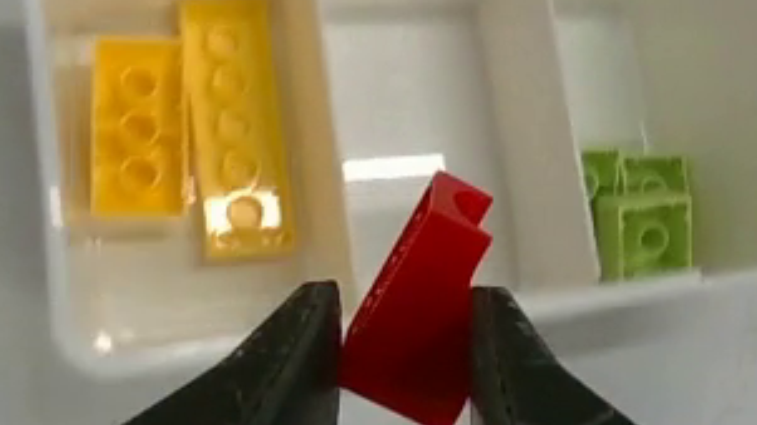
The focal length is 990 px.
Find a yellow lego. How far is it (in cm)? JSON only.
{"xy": [232, 91], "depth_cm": 35.9}
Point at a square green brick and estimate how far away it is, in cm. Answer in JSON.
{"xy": [645, 172], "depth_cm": 41.2}
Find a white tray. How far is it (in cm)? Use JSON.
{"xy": [484, 28], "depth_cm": 40.7}
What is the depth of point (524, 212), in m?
0.388
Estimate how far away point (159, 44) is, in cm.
33.8
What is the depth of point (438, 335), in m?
0.147
